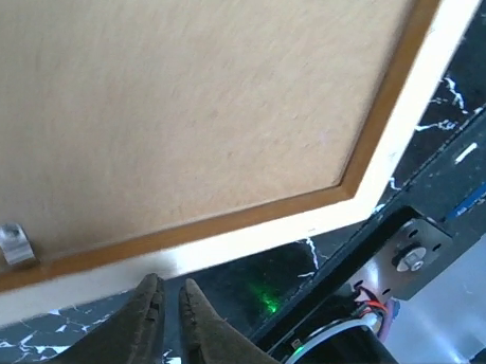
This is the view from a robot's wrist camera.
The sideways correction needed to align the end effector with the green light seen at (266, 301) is 1.9 inches right.
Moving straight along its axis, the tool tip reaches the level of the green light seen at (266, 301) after 1.7 inches.
